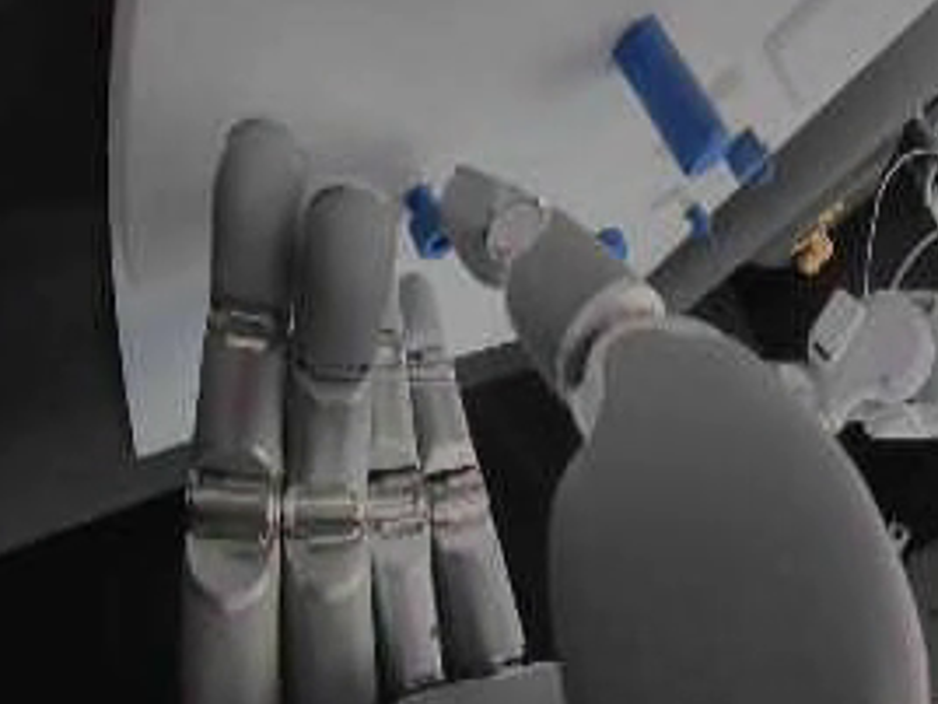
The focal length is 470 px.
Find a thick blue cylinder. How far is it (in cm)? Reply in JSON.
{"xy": [645, 57], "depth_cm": 11.8}
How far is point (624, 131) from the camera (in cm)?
18.2
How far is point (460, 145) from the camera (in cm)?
13.1
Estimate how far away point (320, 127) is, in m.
0.095
